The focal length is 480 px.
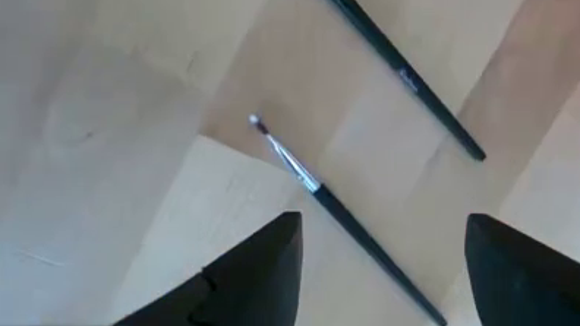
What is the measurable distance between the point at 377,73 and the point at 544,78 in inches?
3.15

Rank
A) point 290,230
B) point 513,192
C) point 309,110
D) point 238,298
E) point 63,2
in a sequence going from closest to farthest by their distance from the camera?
point 238,298 < point 290,230 < point 63,2 < point 309,110 < point 513,192

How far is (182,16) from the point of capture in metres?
0.166

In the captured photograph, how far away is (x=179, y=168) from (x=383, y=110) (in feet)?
0.271

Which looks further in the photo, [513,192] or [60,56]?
[513,192]

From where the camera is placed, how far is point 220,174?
188 mm

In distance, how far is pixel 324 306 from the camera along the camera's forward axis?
0.218 meters

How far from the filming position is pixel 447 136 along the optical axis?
0.657 ft

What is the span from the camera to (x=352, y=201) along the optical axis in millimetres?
203

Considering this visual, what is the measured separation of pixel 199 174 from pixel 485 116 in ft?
0.404

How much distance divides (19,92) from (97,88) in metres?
0.023

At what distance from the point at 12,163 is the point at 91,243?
39mm

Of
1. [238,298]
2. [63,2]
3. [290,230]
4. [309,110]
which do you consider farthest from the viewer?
[309,110]

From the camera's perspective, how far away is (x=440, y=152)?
20.3 cm

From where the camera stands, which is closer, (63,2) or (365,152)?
(63,2)

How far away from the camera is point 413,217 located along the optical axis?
211 mm

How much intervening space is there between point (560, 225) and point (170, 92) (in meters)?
0.197

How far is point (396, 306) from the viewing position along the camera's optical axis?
22.7cm

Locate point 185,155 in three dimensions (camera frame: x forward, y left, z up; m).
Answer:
(0.183, 0.038, 0.003)

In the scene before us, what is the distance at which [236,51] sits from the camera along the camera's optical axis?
0.173m

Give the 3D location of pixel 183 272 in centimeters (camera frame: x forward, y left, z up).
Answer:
(19.9, 4.2, -4.4)

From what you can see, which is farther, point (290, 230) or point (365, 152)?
point (365, 152)

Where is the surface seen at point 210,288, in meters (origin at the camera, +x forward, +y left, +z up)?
(0.072, 0.011, -0.018)
